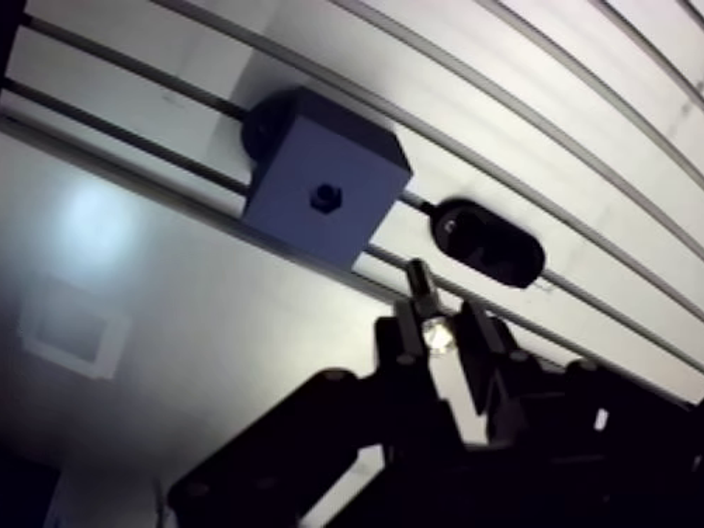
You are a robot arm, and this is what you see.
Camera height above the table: 35.2 cm.
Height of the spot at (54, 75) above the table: 0.0 cm.
